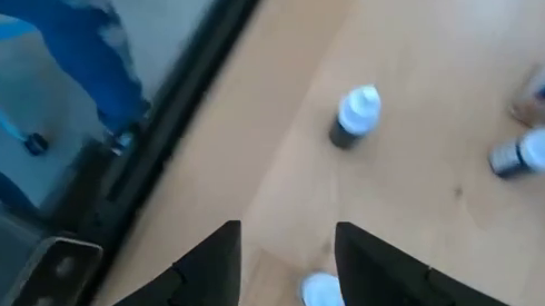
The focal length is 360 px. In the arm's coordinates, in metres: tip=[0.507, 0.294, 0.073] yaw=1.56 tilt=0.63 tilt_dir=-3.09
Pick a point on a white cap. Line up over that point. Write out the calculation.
White cap: pixel (320, 290)
Spot straight below the gripper: (286, 254)
Error right in the image ≈ 0.012 m
Error up in the image ≈ -0.017 m
Image right, in the arm's axes = (cos(yaw), sin(yaw)) = (cos(1.56), sin(1.56)) = (0.011, 1.000)
Image up, in the arm's axes = (-sin(yaw), cos(yaw)) = (-1.000, 0.011)
Move = error right · image right + error up · image up = 0.012 · (0.011, 1.000) + (-0.017) · (-1.000, 0.011) = (0.017, 0.012) m
Target = tip + move = (0.507, 0.294) + (0.017, 0.012) = (0.524, 0.306) m
Length of the move = √(0.017² + 0.012²) = 0.021 m
Lined up to begin with (within 0.02 m)? 0.021 ≥ 0.02, so no
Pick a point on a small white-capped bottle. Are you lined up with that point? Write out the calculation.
Small white-capped bottle: pixel (360, 106)
Spot straight below the gripper: (286, 254)
Error right in the image ≈ 0.033 m
Error up in the image ≈ 0.061 m
Image right, in the arm's axes = (cos(yaw), sin(yaw)) = (cos(1.56), sin(1.56)) = (0.011, 1.000)
Image up, in the arm's axes = (-sin(yaw), cos(yaw)) = (-1.000, 0.011)
Move = error right · image right + error up · image up = 0.033 · (0.011, 1.000) + 0.061 · (-1.000, 0.011) = (-0.061, 0.034) m
Target = tip + move = (0.507, 0.294) + (-0.061, 0.034) = (0.446, 0.328) m
Length of the move = √((-0.061)² + 0.034²) = 0.070 m
Lined up (within 0.02 m)? 0.070 ≥ 0.02, so no
